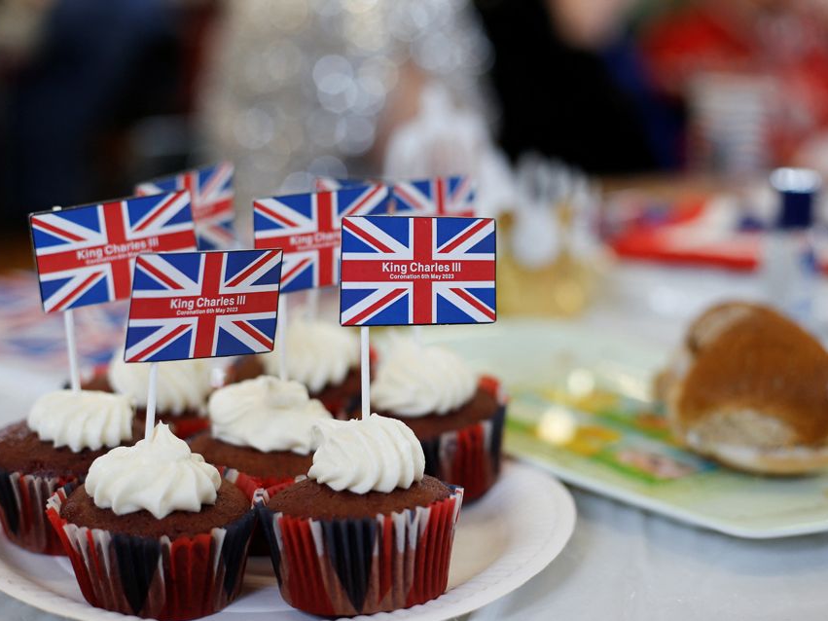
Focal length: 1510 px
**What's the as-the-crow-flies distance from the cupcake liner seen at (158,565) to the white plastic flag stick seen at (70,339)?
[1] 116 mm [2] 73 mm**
1

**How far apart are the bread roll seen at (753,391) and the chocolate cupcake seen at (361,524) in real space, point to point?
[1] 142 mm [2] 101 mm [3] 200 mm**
3

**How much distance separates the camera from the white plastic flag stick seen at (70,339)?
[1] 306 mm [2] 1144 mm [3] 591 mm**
3

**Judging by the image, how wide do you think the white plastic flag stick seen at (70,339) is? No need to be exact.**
3 mm

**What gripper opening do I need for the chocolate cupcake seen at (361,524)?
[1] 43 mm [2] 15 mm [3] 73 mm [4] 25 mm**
3

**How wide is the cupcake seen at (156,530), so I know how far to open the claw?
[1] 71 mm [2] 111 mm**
1

